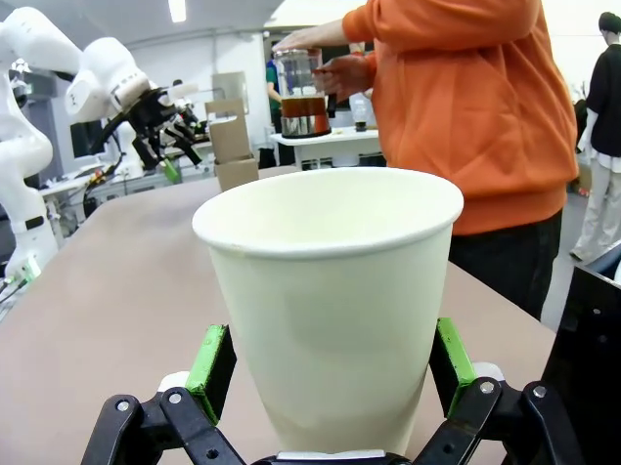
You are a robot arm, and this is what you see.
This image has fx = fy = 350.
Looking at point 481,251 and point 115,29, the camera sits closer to point 481,251.
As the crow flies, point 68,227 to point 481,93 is 260.4 cm.
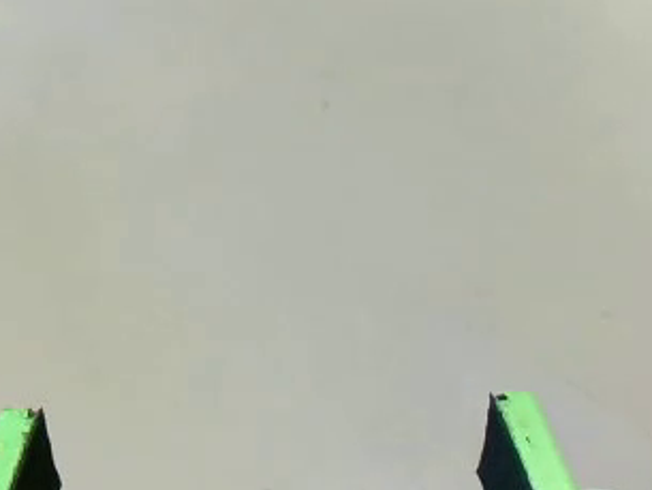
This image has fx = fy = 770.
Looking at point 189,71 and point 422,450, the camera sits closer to point 422,450.
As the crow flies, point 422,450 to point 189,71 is 24.0 cm.
